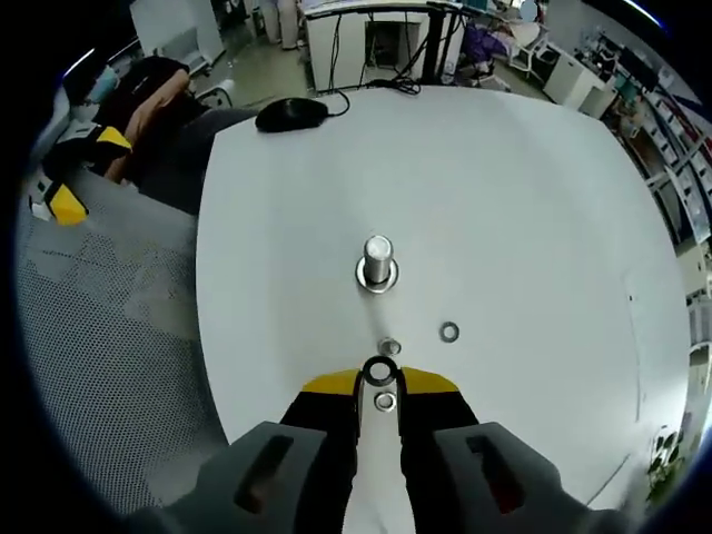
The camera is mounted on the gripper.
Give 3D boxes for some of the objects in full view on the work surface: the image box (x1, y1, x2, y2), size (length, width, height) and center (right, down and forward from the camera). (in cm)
- silver metal bolt: [364, 235, 393, 285]; [1.8, 1.7, 6.8]; [1.6, 0.0, 18.1] cm

